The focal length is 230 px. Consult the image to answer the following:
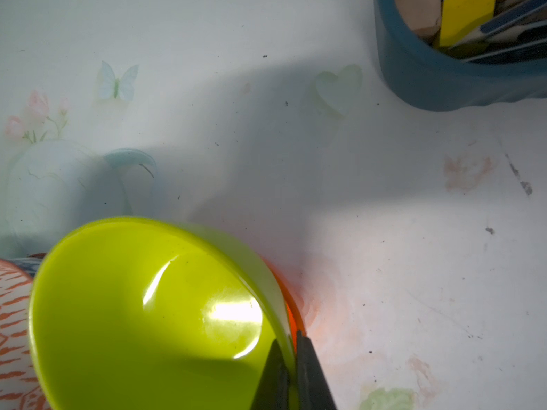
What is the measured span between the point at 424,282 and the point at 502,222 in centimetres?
6.1

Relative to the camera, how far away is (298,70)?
182 millimetres

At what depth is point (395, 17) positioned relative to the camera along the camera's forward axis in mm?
105

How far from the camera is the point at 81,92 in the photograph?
0.770 feet

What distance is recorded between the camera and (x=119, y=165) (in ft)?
0.72

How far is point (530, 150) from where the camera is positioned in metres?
0.14

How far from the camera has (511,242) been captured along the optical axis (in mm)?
144

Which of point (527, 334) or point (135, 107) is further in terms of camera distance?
point (135, 107)

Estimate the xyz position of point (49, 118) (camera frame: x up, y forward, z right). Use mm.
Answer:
(79, 244, -219)

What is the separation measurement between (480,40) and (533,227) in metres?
0.11

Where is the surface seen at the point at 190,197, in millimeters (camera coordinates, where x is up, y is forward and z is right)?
(6, 200, -69)

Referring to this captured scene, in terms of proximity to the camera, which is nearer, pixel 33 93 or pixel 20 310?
pixel 20 310

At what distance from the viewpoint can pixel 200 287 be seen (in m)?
0.12

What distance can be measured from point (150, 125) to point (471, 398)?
1.021 feet

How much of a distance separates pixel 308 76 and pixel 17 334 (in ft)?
0.90

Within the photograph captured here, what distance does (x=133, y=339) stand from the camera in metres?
0.11

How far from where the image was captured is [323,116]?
0.18 m

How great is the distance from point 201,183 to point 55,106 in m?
0.17

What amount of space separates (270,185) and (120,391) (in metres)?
0.14

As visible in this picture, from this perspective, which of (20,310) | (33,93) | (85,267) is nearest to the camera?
(85,267)

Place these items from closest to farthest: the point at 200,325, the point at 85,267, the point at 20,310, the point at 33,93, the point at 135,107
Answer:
1. the point at 85,267
2. the point at 200,325
3. the point at 20,310
4. the point at 135,107
5. the point at 33,93

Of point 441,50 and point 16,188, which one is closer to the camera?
point 441,50

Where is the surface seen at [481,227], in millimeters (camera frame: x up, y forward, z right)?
(-14, 148, 138)
